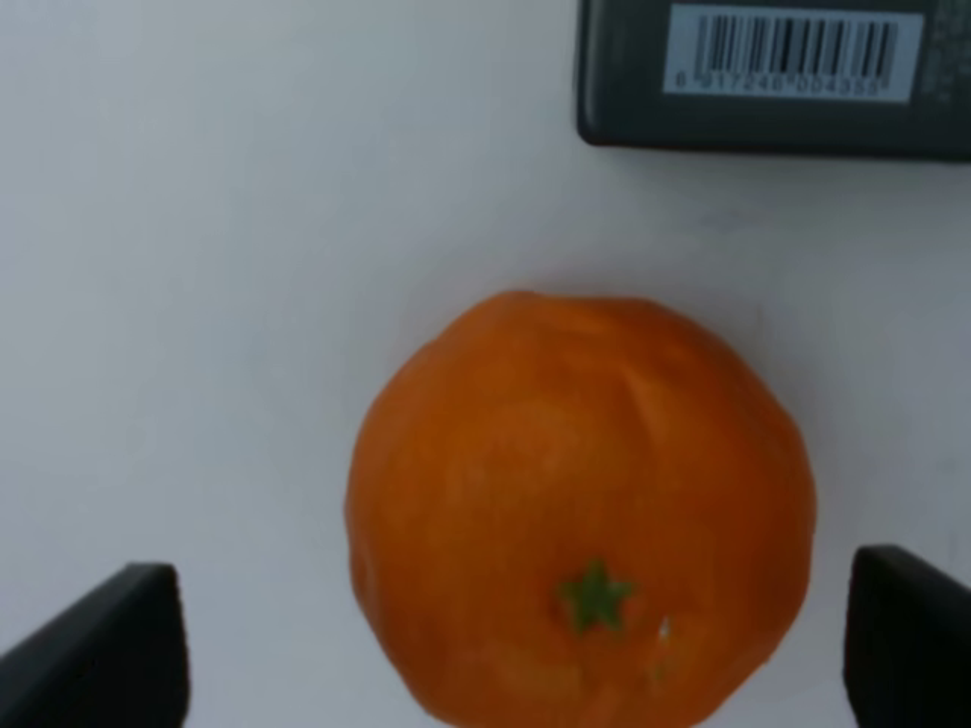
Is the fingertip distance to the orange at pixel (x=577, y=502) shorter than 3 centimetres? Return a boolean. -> true
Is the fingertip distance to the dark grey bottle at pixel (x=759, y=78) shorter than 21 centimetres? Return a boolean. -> true
